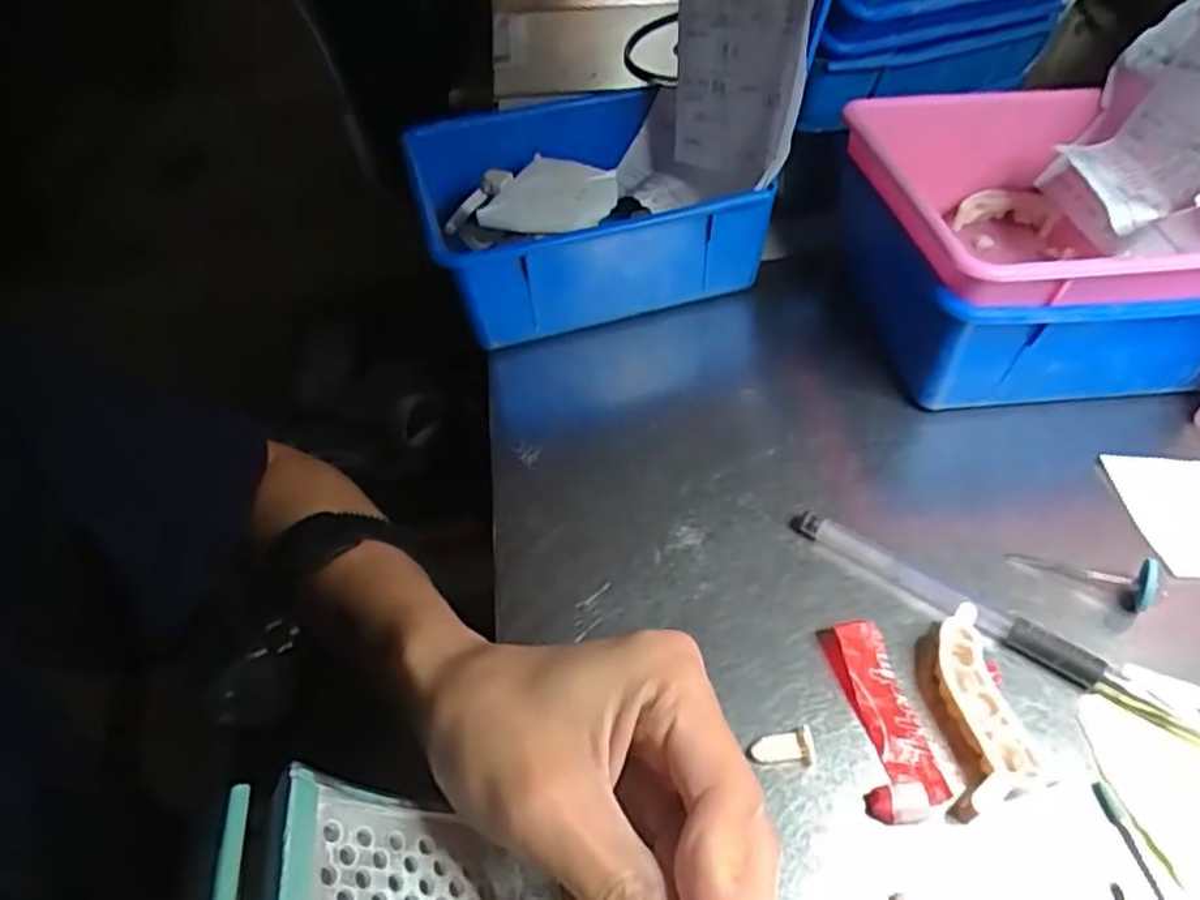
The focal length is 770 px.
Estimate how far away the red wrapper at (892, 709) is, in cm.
25.7
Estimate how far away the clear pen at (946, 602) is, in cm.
28.8
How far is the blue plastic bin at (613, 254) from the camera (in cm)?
43.5
